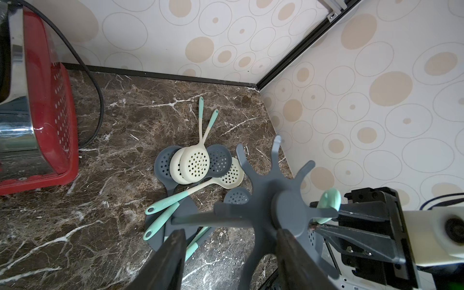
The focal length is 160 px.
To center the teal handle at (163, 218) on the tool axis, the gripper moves 0.162 m left and 0.239 m down.
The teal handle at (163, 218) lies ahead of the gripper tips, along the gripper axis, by 0.214 m.
